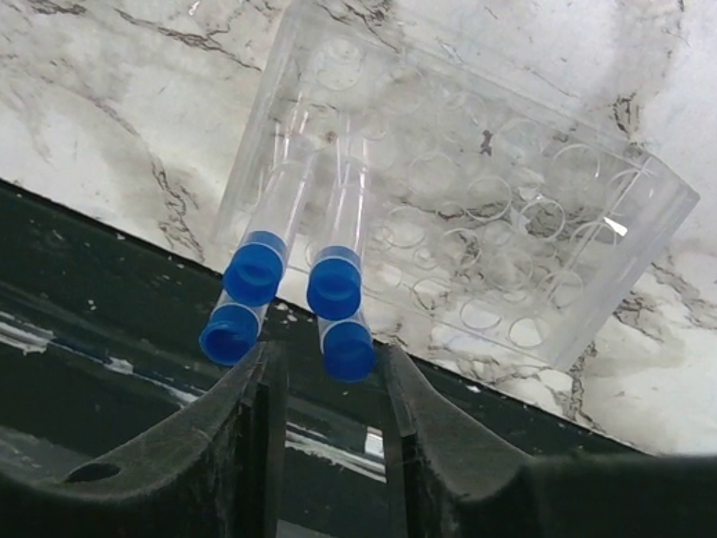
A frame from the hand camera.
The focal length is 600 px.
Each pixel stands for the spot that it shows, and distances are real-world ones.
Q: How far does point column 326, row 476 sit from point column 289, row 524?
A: 1.7in
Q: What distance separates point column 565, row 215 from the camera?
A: 8.7in
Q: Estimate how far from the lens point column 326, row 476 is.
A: 11.5in
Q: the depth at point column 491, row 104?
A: 7.9in
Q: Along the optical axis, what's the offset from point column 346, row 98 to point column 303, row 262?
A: 1.2in
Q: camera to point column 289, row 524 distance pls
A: 12.3in
